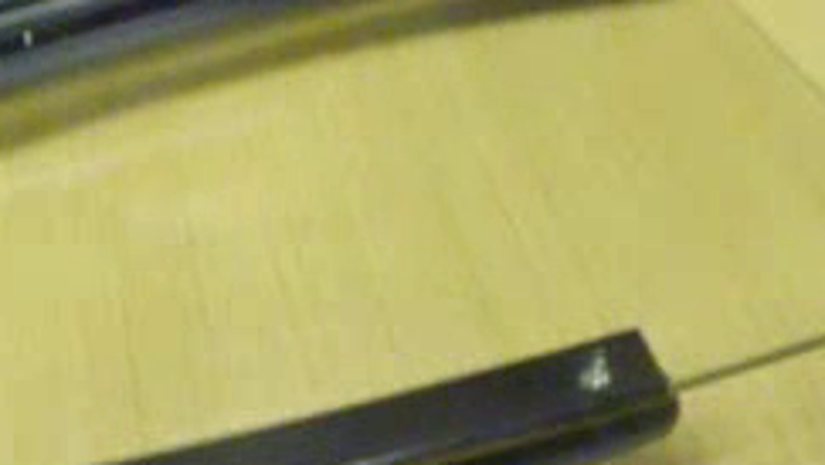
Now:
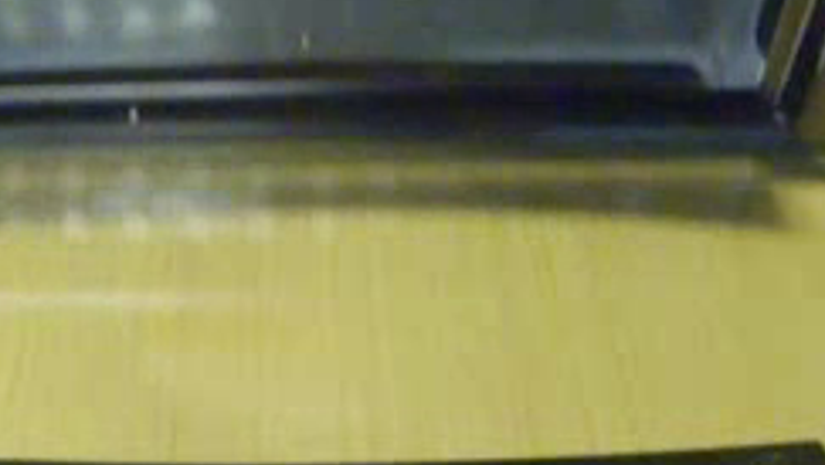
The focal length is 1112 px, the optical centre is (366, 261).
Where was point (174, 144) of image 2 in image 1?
[80, 57]
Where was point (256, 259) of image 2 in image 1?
[182, 142]
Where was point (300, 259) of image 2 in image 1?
[222, 132]
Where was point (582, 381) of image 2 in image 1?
[504, 175]
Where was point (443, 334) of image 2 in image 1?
[365, 164]
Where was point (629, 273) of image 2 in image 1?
[527, 71]
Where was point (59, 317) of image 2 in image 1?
[20, 236]
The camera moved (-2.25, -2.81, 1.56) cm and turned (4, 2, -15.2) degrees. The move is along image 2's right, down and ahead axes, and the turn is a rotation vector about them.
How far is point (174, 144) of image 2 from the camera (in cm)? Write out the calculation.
Same point in image 1: (80, 57)
Lens distortion: too large to triangulate
Estimated depth ≈ 25.9 cm
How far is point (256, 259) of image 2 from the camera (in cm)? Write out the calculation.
Same point in image 1: (182, 142)
Lens distortion: too large to triangulate
Estimated depth ≈ 27.3 cm
